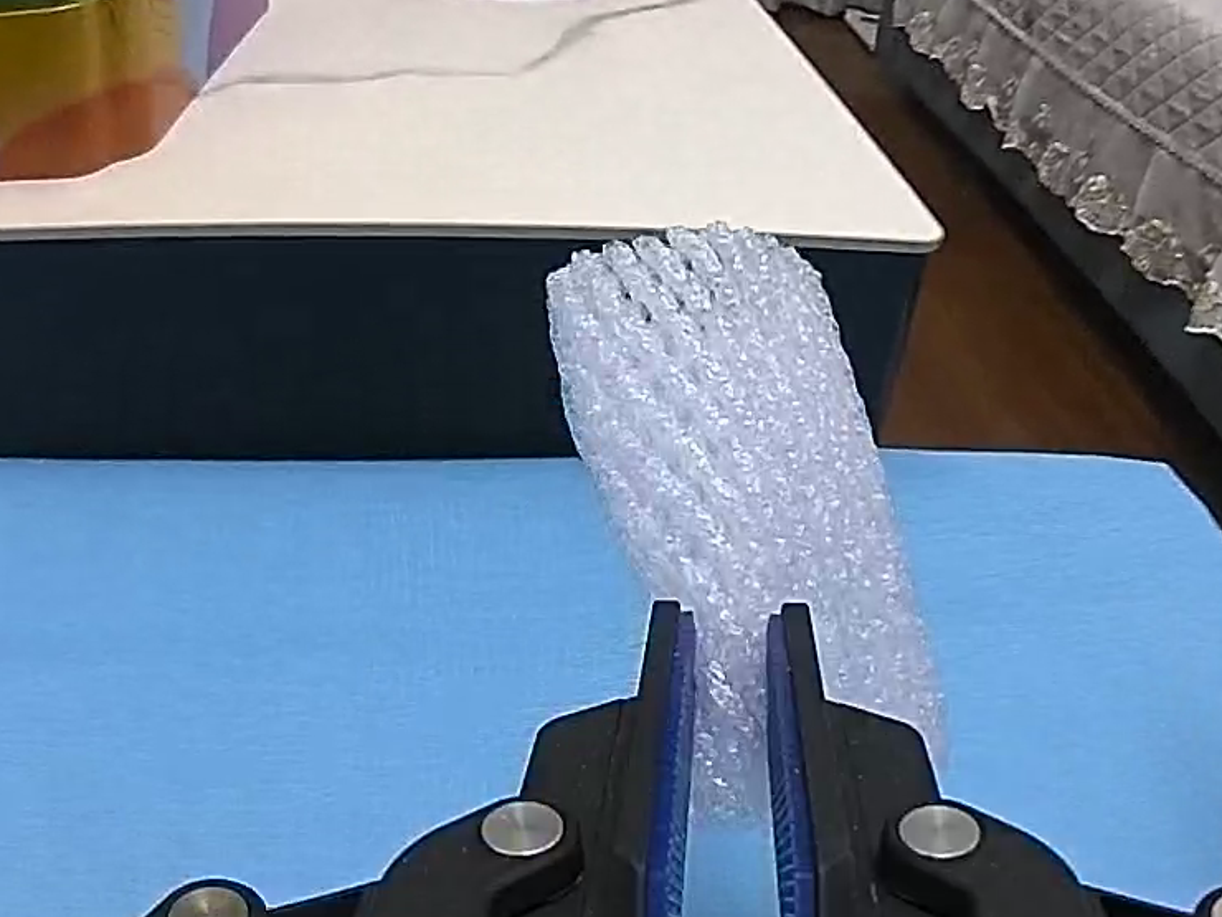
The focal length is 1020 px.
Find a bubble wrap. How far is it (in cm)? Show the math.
Pixel: (719, 423)
Edge pixels: (626, 550), (878, 466)
Size in the image = √((878 − 626)² + (550 − 466)²) = 266 px
Real size ≈ 4.0 cm
Depth = focal length × real size / size in the image = 1020 × 4.0 / 266 = 15.3 cm
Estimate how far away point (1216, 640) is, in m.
0.346
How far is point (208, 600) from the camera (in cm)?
29.2
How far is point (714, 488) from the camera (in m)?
0.142
